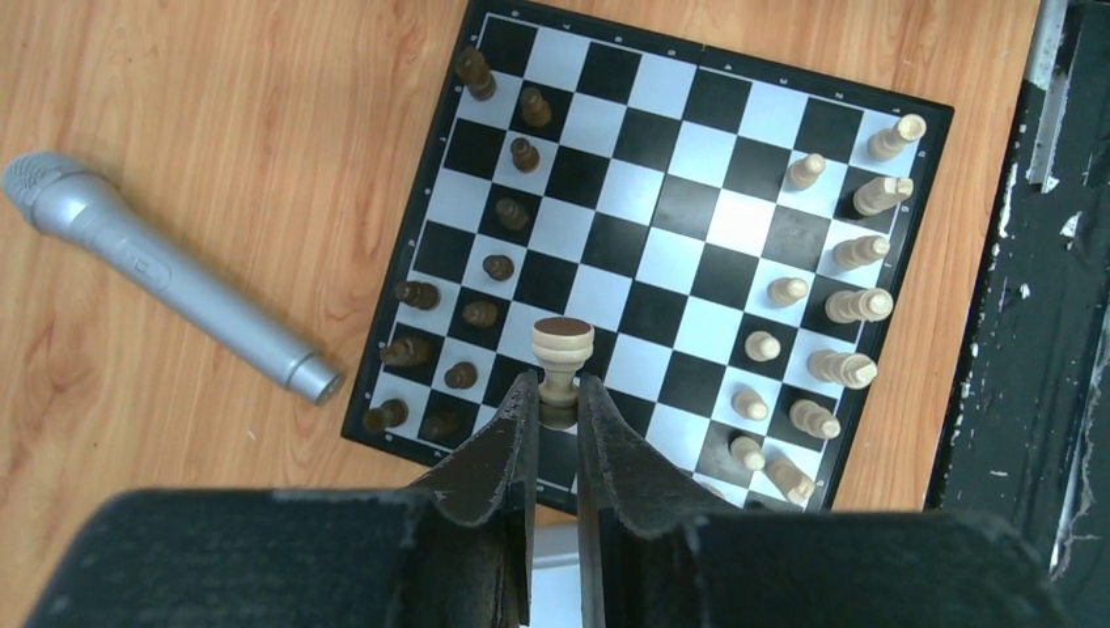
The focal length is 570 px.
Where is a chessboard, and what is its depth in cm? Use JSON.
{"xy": [653, 177], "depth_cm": 32.3}
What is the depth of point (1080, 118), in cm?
31.7
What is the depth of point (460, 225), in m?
0.33
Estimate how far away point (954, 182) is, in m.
0.32
